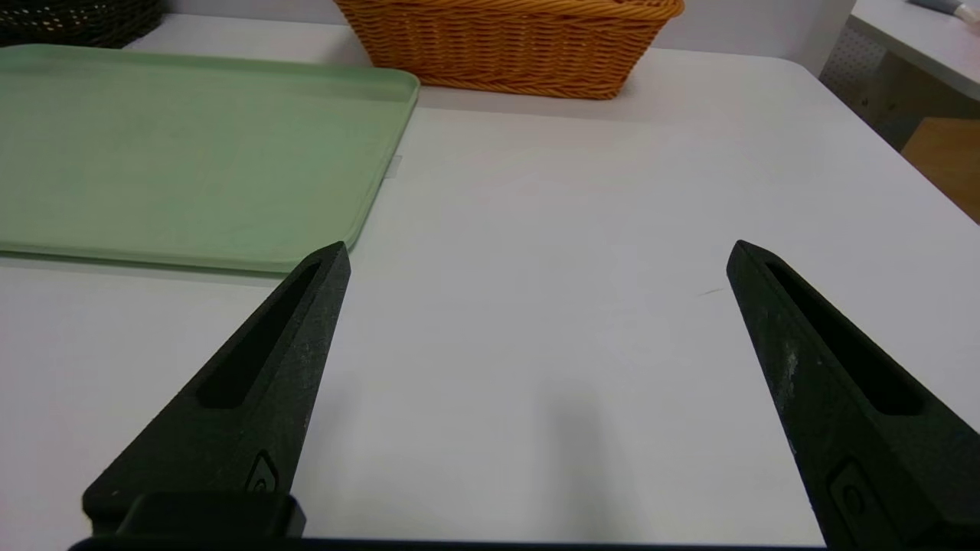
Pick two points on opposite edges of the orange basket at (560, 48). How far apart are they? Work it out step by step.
Real span ~ 24.0 cm
Edge pixels: (366, 49), (646, 49)
Apparent span = 646 - 366 = 280 px
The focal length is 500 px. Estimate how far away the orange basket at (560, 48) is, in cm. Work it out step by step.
Depth = focal length * real span / apparent span = 500 * 24.0 / 280 = 42.9 cm
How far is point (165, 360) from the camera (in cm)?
22.2
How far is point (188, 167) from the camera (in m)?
0.34
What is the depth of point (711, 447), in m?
0.20
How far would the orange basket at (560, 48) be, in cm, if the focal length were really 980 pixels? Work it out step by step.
Depth = focal length * real span / apparent span = 980 * 24.0 / 280 = 84.0 cm
